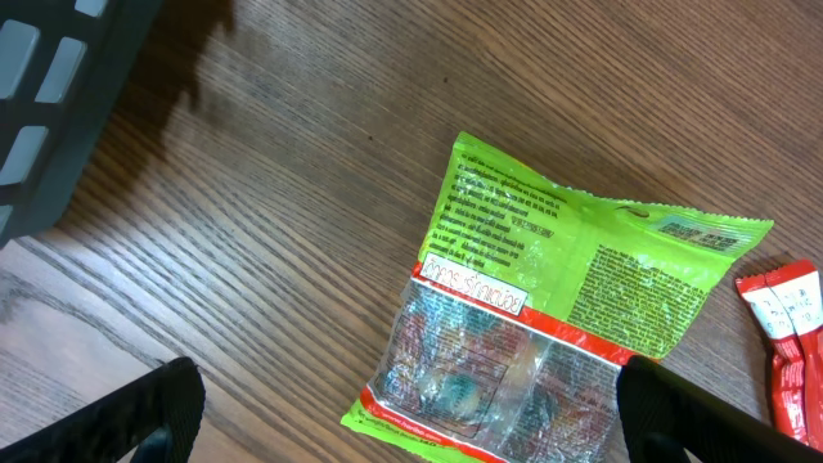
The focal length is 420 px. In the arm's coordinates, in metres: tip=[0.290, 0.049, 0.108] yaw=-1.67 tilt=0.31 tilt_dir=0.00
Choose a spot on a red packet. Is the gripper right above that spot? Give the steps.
Red packet: at (767, 308)
Spot straight below the gripper: (418, 271)
Gap right in the image ≈ 0.175 m
Gap up in the image ≈ -0.018 m
Image right, in the arm's axes = (cos(yaw), sin(yaw)) = (cos(-1.67), sin(-1.67)) = (-0.099, -0.995)
Image up, in the arm's axes = (-sin(yaw), cos(yaw)) = (0.995, -0.099)
Move = gap right × image right + gap up × image up = 0.175 × (-0.099, -0.995) + (-0.018) × (0.995, -0.099) = (-0.035, -0.172) m
Goal = tip + move = (0.290, 0.049) + (-0.035, -0.172) = (0.255, -0.123) m
Length of the move = √((-0.035)² + (-0.172)²) = 0.176 m
Lined up (within 0.02 m)? 0.176 ≥ 0.02, so no
